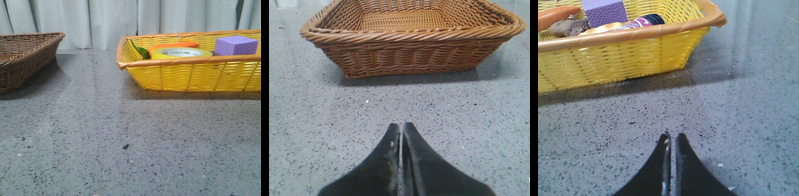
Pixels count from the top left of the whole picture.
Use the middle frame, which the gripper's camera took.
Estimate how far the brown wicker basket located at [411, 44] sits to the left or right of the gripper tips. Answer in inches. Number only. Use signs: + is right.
+0.6
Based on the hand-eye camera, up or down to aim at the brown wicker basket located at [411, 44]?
up
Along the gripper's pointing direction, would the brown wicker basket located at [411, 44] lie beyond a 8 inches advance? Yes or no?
no
